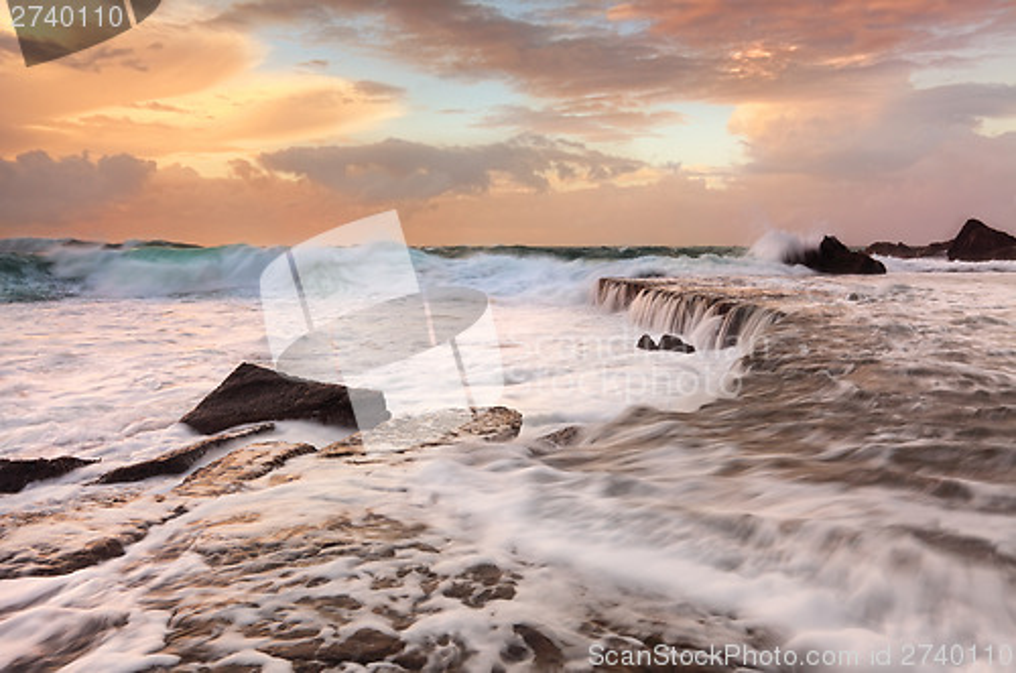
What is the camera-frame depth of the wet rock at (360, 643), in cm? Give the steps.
Edge pixels: (319, 647), (403, 647)
Real span across the line of sight ≈ 26.1 cm
Span in the image = 403 − 319 = 84 px
Focal length ≈ 660 px
Depth = focal length × real span / span in the image = 660 × 26.1 / 84 = 205.1 cm
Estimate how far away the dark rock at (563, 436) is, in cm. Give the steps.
Edge pixels: (544, 441), (581, 427)
Real span across the line of sight ≈ 28.5 cm
Span in the image = √((581 − 544)² + (441 − 427)²) = 40 px
Depth = focal length × real span / span in the image = 660 × 28.5 / 40 = 470.2 cm
